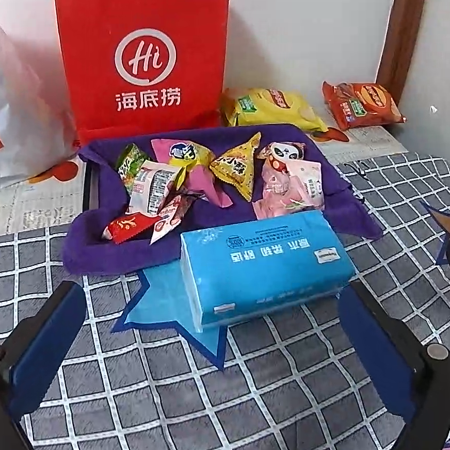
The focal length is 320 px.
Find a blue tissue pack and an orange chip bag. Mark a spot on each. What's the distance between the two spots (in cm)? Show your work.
Blue tissue pack: pixel (253, 269), depth ≈ 27.5 cm
Orange chip bag: pixel (356, 106), depth ≈ 59.0 cm
Offset in the image plane ≈ 36.3 cm
Depth offset = 59.0 - 27.5 = 31.5 cm
Straight-line distance = sqrt(offset in the image plane^2 + depth offset^2) = sqrt(36.3^2 + 31.5^2) = 48.1 cm
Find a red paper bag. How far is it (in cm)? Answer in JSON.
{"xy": [141, 38], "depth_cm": 37.7}
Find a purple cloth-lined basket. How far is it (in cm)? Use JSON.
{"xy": [87, 255], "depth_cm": 30.6}
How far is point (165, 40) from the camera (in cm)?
38.7
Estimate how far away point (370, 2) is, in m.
0.549
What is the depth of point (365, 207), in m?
0.415
